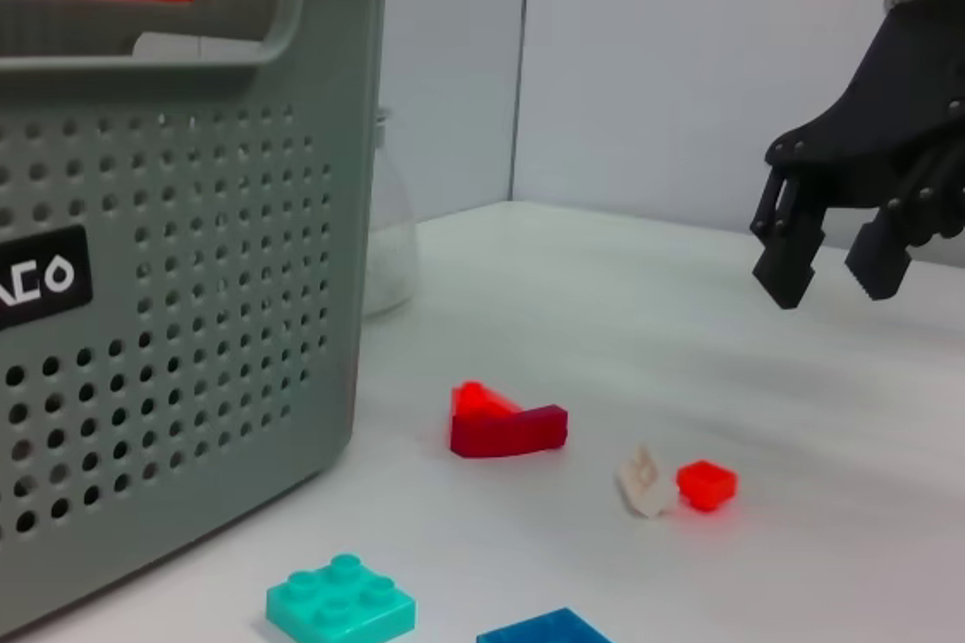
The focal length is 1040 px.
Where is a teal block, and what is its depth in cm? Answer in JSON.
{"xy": [339, 611], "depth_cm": 29.2}
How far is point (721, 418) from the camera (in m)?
0.476
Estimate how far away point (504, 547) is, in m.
0.355
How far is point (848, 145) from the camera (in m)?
0.376
